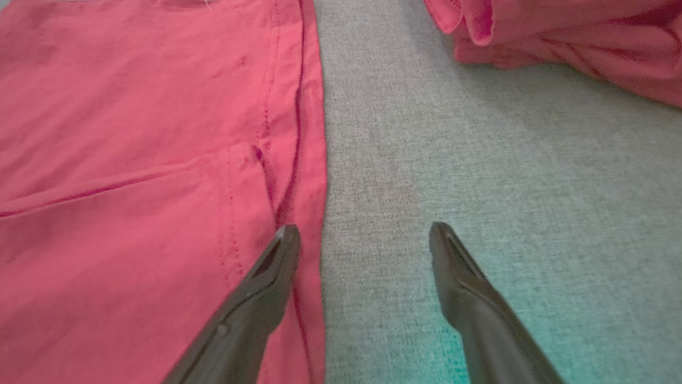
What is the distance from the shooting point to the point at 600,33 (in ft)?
0.39

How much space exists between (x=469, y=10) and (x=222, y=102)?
107 millimetres

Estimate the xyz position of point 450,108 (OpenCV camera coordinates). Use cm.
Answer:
(4.7, -3.5, 13.6)

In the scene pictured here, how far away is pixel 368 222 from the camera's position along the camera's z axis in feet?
0.36

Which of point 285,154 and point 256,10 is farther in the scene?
point 256,10

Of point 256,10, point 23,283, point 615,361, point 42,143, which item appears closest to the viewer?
point 615,361

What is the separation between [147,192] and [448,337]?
11.5cm

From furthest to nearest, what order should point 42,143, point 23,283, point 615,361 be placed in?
point 42,143
point 23,283
point 615,361

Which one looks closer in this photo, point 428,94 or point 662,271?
point 662,271

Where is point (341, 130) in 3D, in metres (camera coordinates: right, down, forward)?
(0.000, -0.025, 0.134)

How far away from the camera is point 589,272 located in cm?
9.3

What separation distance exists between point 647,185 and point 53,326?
20.2 centimetres

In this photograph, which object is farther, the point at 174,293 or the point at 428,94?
the point at 428,94

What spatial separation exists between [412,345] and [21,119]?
19.3 cm

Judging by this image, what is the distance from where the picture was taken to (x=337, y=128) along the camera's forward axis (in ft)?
0.44

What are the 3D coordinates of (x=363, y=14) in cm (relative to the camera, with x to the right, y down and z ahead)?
(1.3, -9.9, 18.3)

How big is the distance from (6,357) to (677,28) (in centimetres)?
24.9

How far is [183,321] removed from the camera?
0.313 feet

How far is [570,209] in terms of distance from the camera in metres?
0.10

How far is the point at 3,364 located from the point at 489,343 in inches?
5.40

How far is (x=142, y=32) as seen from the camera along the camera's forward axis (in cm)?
17.7

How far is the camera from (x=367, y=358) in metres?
0.09

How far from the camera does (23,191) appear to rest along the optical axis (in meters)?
0.13
